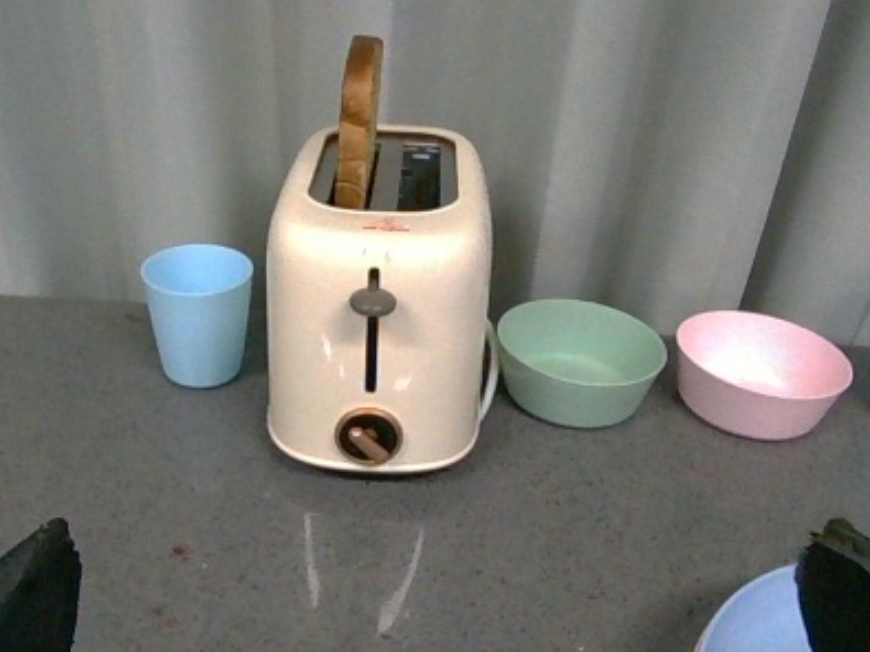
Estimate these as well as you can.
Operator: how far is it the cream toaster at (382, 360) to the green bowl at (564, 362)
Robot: 23.8cm
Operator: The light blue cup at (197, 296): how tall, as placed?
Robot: 8.4cm
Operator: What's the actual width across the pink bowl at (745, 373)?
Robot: 11.3cm
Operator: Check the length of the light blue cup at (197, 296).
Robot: 10.6cm
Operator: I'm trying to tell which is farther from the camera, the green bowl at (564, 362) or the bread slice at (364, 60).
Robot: the green bowl
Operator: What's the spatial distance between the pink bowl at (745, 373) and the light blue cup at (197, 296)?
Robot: 41.0cm
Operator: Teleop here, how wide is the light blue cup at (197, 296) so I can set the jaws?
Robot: 6.5cm
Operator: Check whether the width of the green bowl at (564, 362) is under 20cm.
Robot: yes
